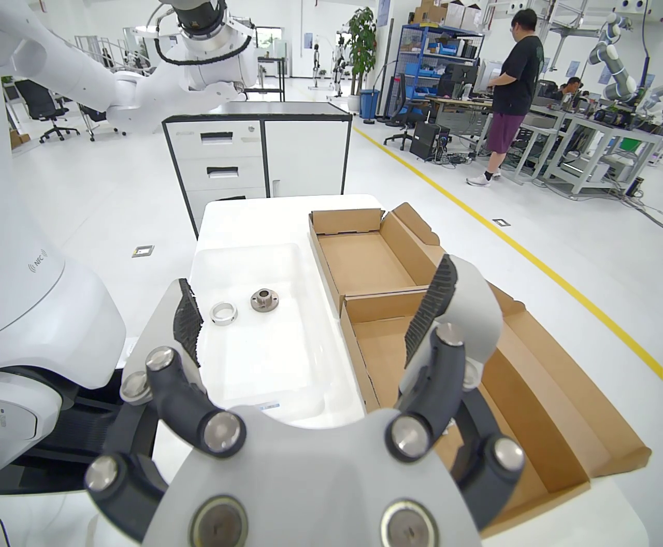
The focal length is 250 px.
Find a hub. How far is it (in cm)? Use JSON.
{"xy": [264, 299], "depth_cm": 48.8}
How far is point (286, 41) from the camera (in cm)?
488.9
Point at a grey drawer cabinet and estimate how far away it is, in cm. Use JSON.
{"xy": [256, 155], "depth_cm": 106.5}
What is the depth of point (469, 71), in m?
3.37
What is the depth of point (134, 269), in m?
1.50
